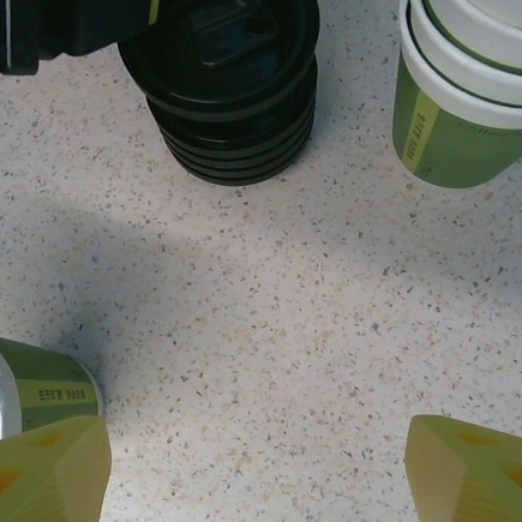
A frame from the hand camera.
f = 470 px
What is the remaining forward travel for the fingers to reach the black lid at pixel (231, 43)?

0.186 metres

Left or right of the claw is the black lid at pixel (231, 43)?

left

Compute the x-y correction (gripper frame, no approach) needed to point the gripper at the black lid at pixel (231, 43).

left by 0.012 metres / up by 0.068 metres

